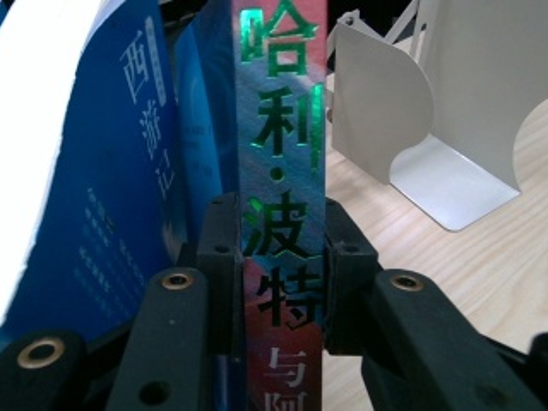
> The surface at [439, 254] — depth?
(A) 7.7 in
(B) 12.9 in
B
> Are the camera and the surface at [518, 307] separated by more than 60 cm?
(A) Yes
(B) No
B
